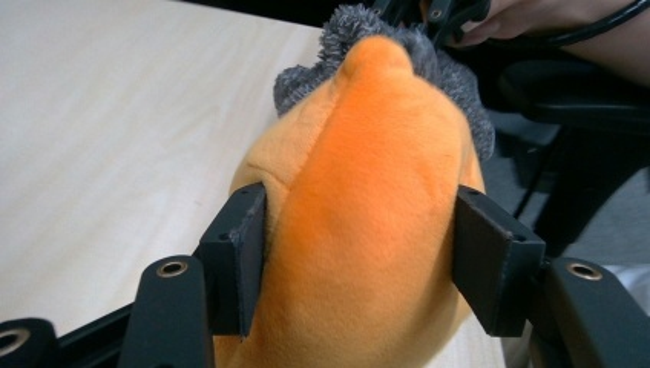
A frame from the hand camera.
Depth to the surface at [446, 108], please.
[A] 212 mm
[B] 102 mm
[B] 102 mm
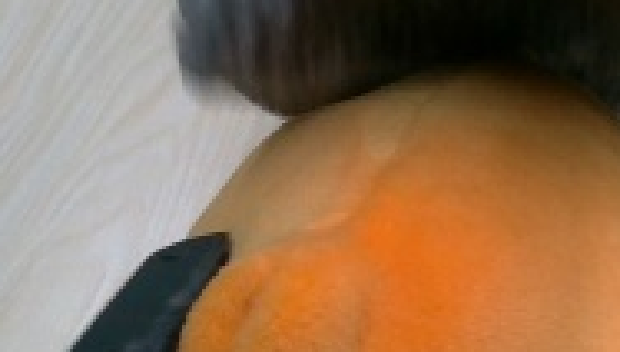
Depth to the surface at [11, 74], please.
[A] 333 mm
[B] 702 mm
[A] 333 mm
